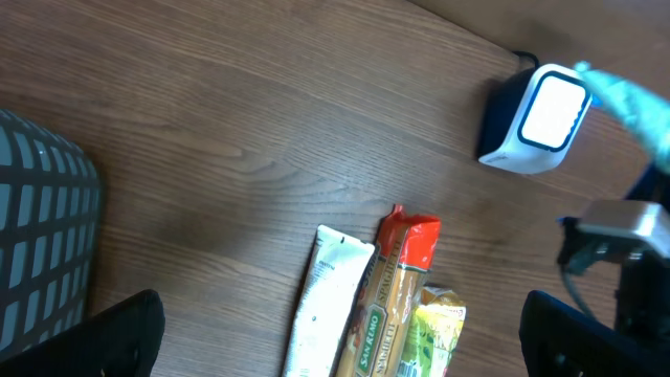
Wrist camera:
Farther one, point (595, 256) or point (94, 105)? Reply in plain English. That's point (94, 105).
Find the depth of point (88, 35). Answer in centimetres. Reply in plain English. Somewhere near 35.5 cm.
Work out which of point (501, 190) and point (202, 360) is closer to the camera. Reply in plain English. Point (202, 360) is closer.
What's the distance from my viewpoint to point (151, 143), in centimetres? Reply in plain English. It's 36.9 cm away.
